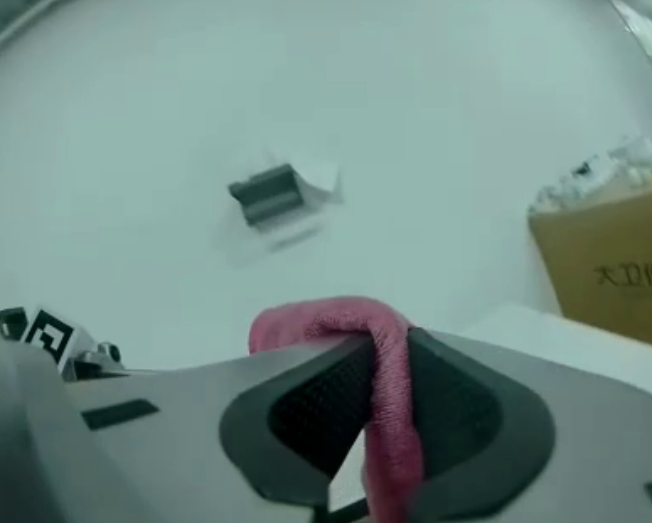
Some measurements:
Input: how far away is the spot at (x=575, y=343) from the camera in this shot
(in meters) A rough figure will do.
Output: 0.35 m
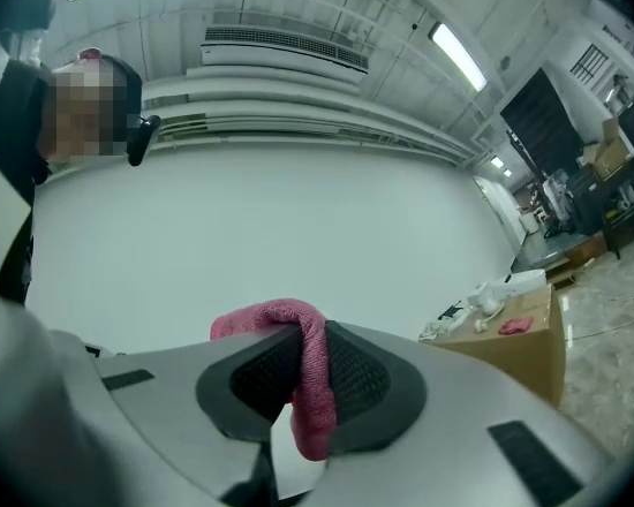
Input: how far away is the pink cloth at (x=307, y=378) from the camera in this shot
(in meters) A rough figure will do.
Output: 0.10 m
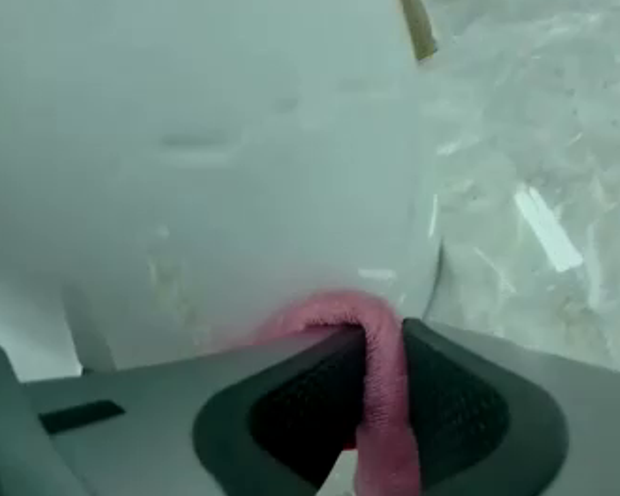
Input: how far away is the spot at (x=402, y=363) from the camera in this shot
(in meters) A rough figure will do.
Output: 0.10 m
